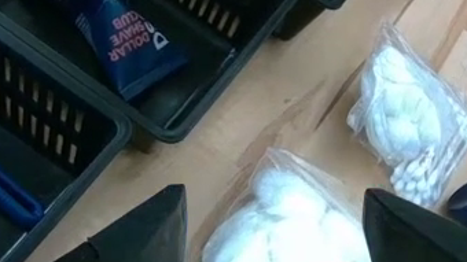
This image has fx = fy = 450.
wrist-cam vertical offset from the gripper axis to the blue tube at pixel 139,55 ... up: 0.6 inches
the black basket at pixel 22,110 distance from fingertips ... 4.9 inches
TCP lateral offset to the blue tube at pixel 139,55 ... left: 2.3 inches
